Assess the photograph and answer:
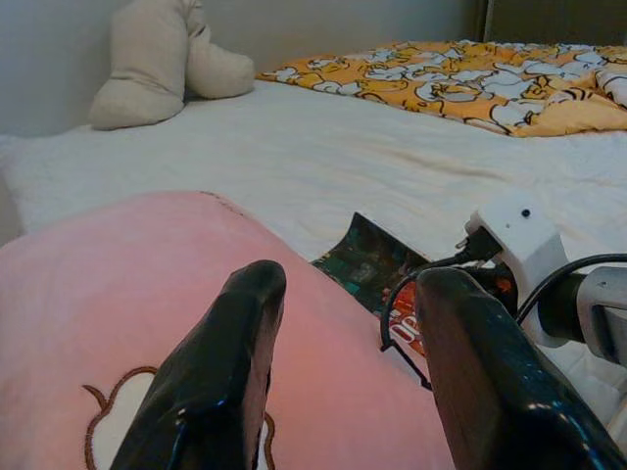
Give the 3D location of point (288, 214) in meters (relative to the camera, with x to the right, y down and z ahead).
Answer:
(-0.041, -0.030, 0.595)

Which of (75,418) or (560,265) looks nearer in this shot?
(75,418)

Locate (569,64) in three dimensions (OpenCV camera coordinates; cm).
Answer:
(68.3, -46.2, 107.6)

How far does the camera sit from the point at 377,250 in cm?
48.4

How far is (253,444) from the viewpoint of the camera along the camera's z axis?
0.070 meters

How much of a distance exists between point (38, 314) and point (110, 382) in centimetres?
9.5

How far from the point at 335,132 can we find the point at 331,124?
0.048 m

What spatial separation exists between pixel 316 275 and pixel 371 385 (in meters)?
0.106

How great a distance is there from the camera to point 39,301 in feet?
0.872

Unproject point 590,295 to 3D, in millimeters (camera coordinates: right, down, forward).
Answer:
(171, 37, 249)

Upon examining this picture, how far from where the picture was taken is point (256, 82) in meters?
1.272

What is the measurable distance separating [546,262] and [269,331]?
253 millimetres

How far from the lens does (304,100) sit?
3.503 feet

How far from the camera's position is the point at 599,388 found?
0.351m

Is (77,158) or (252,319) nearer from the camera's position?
(252,319)

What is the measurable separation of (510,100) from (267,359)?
0.981 meters

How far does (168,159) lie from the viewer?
81.5cm

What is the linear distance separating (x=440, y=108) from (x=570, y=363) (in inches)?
26.83

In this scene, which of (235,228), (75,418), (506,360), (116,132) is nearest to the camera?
(506,360)

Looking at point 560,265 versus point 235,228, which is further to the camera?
point 235,228

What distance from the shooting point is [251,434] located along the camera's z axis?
0.067 m

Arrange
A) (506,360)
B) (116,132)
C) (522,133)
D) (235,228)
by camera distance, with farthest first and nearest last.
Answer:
(116,132) → (522,133) → (235,228) → (506,360)

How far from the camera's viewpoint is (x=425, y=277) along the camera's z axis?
0.328 ft
